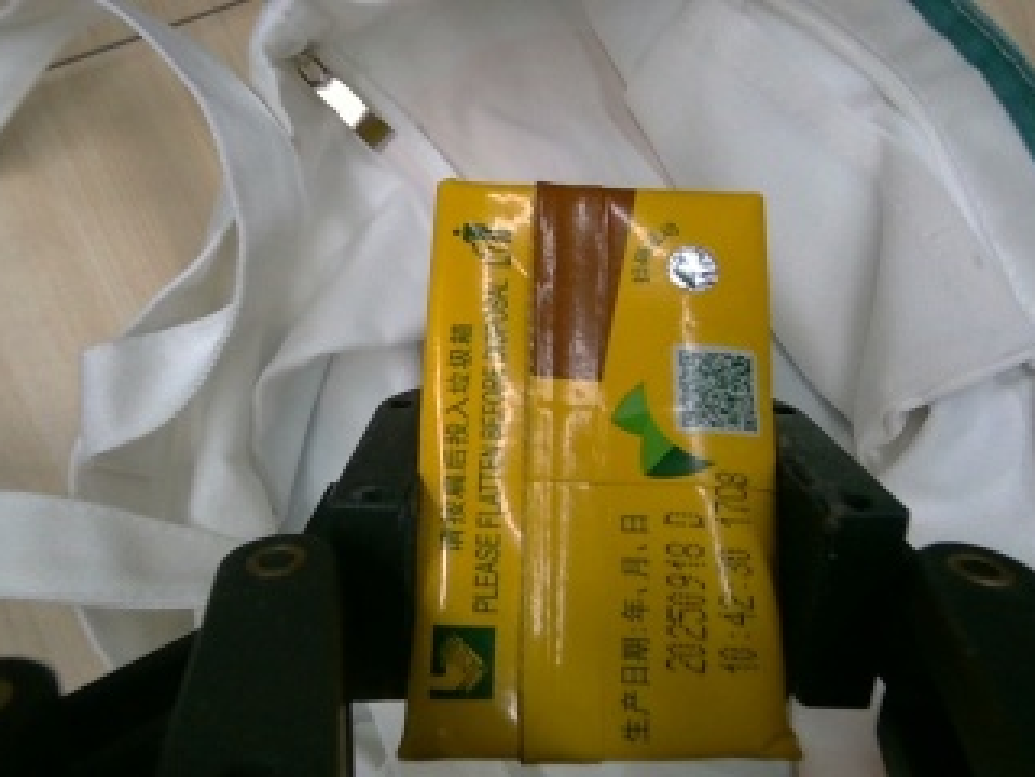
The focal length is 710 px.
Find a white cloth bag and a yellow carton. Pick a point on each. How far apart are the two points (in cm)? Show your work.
White cloth bag: pixel (958, 360), depth: about 17.9 cm
Yellow carton: pixel (596, 629), depth: about 7.6 cm
Offset across the image: about 11.0 cm
Depth offset = 17.9 - 7.6 = 10.3 cm
Straight-line distance = sqrt(offset across the image^2 + depth offset^2) = sqrt(11.0^2 + 10.3^2) = 15.1 cm
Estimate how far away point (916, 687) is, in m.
0.065
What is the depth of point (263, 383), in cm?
18.2
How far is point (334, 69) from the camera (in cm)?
20.1
